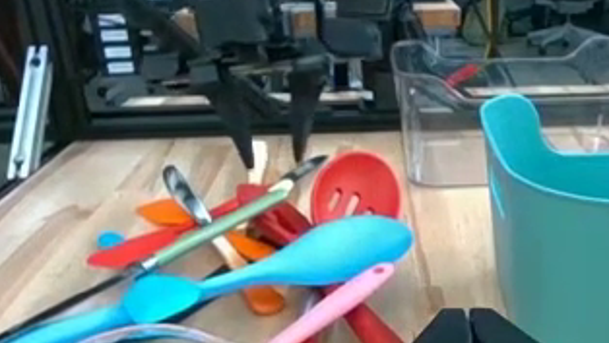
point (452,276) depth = 16.9 in
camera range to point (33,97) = 28.5 in
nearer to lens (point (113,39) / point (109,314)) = Point (109,314)
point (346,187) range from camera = 19.7 in
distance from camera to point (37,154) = 27.9 in
